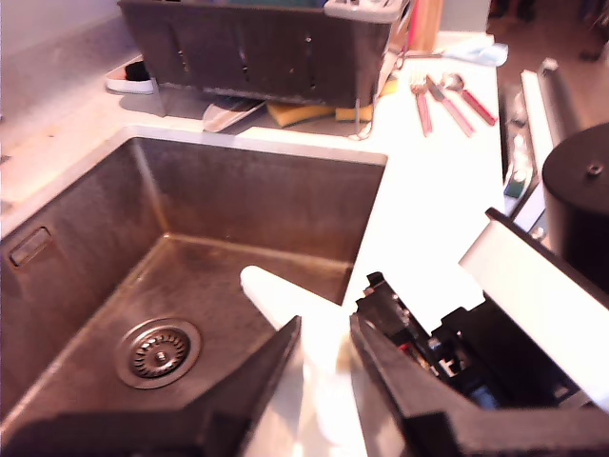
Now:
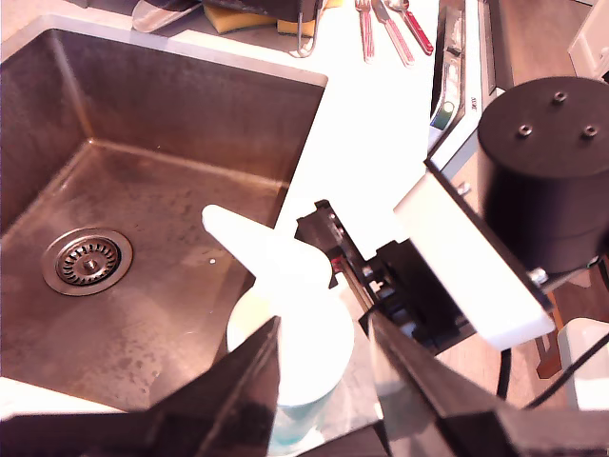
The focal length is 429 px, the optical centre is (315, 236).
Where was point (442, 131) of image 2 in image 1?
[517, 200]
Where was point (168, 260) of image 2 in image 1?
[235, 349]
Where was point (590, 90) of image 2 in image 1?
moved
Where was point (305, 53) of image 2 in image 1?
[364, 136]
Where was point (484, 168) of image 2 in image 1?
moved
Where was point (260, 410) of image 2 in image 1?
on the gripper
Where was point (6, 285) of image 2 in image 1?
[80, 379]
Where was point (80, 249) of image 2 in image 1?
[152, 341]
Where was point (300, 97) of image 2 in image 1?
[360, 177]
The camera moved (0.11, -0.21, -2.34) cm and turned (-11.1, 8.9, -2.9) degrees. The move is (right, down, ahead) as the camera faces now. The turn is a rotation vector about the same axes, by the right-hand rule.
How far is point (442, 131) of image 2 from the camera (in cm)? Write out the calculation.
Match in image 1: (517, 200)
Lens distortion: small
Corrected for the turn = (517, 200) rotated by (11.1, -8.9, 2.9) degrees = (449, 127)
Shift in x = 449 - 442 = 7 px, too small to triangulate
Estimated depth ≈ 65.7 cm
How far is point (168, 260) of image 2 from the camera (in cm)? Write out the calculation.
Match in image 1: (235, 349)
Lens distortion: small
Corrected for the turn = (235, 349) rotated by (11.1, -8.9, 2.9) degrees = (163, 260)
Shift in x = 163 - 168 = -5 px, too small to triangulate
Estimated depth ≈ 60.9 cm
